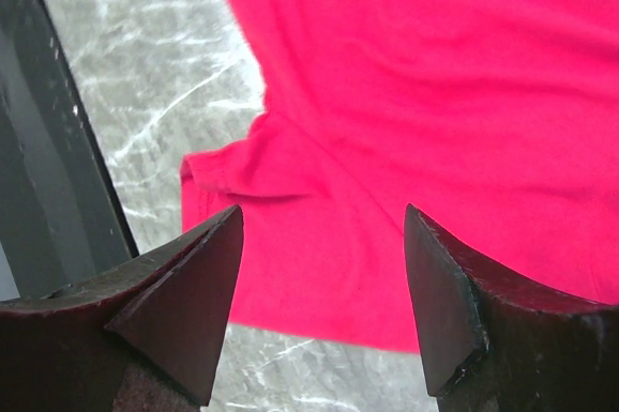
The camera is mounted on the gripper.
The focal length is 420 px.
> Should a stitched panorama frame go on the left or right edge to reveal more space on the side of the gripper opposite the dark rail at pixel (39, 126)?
Right.
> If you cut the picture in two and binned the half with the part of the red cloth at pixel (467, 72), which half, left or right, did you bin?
Right.
